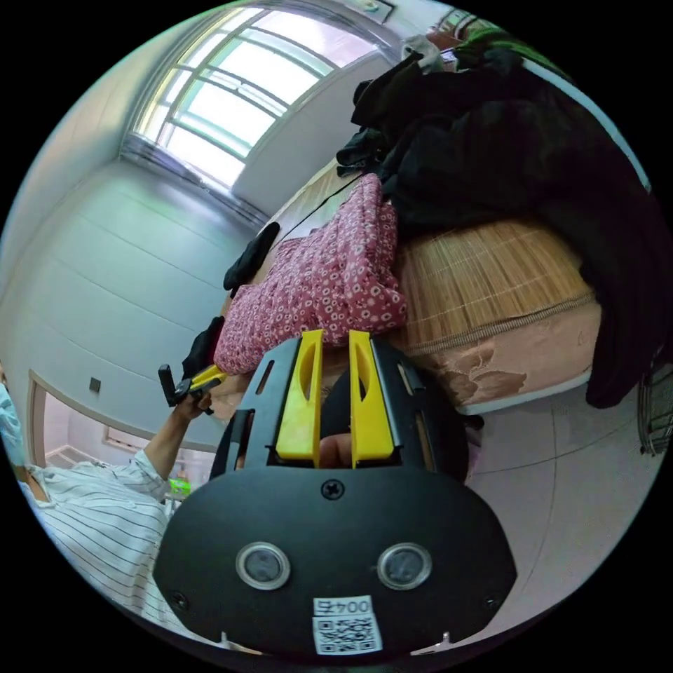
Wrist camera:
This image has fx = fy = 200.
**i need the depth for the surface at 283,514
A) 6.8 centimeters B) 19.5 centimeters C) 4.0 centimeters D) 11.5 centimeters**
C

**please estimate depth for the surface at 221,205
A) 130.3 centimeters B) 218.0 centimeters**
B

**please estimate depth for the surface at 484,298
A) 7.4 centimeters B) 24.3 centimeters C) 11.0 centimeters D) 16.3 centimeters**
B

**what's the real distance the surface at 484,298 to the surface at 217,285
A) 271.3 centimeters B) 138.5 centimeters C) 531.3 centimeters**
A

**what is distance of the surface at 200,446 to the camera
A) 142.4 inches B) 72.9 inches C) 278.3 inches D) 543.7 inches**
B

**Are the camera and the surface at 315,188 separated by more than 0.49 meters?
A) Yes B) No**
A

